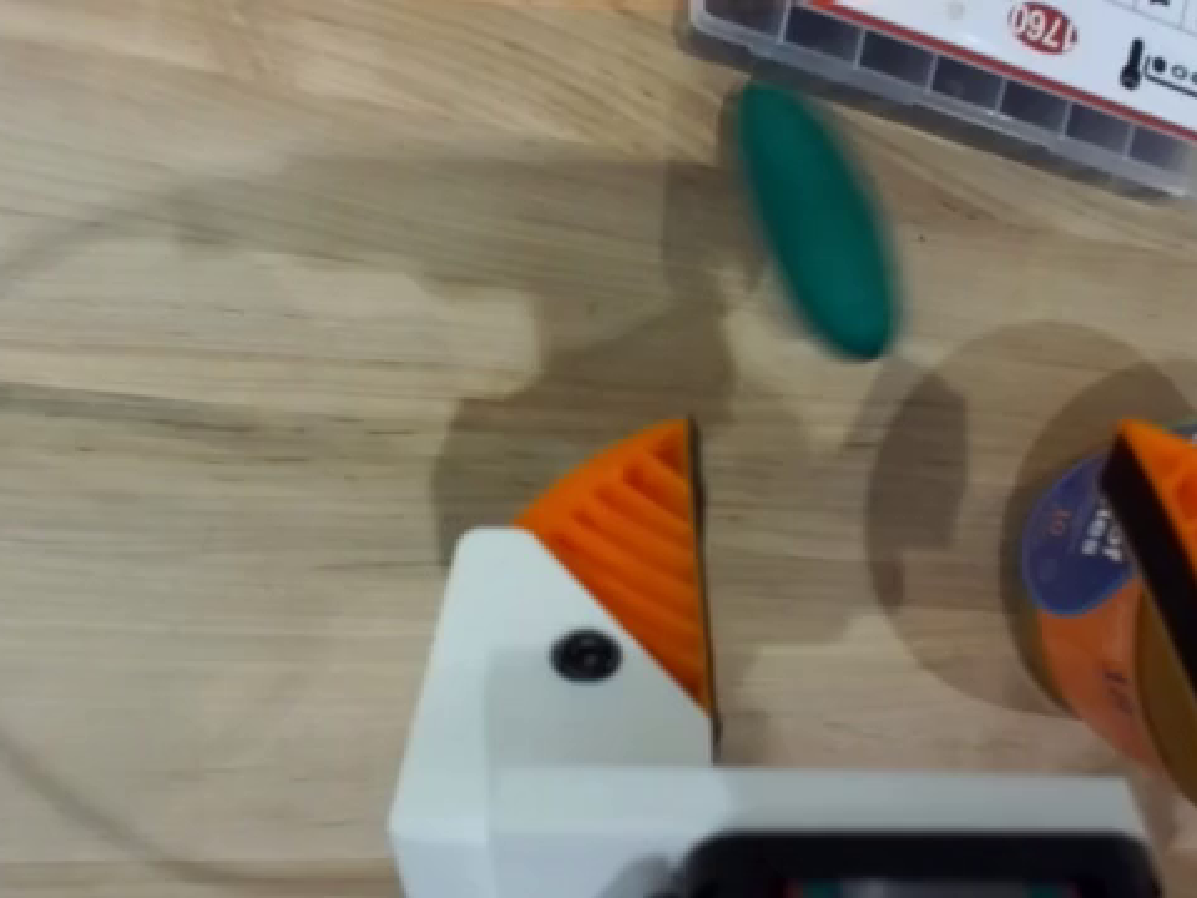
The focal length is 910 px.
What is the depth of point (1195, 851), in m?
0.363
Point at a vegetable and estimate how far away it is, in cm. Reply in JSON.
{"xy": [816, 220], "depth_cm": 25.8}
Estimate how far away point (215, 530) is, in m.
0.266
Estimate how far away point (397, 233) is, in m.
0.273
